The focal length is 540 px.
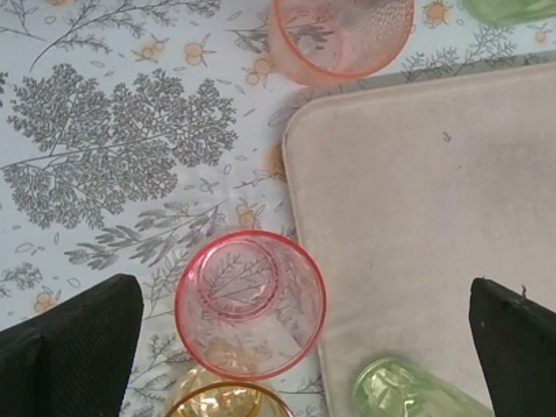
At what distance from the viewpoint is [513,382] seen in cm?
11.4

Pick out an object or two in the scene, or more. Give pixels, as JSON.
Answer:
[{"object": "pink glass", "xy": [251, 305]}]

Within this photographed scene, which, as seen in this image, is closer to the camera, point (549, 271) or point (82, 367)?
point (82, 367)

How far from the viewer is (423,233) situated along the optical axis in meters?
0.399

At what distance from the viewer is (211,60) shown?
0.369 m

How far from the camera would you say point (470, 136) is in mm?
402

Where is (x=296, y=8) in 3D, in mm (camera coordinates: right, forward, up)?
(13, 370, 137)

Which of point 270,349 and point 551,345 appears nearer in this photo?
point 551,345

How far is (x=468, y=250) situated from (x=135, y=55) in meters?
0.280

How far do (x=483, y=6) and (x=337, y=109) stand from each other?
128mm

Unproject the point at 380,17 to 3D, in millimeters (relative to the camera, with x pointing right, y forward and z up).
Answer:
(63, 326, 117)

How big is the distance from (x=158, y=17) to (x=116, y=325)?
28.2 cm

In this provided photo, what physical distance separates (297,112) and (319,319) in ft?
0.482

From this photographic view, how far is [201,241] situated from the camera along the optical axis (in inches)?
14.73

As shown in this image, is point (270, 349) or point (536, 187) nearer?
point (270, 349)

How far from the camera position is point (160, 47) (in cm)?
36.3

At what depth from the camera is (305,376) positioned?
0.392 meters

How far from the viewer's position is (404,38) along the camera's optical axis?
0.292 metres
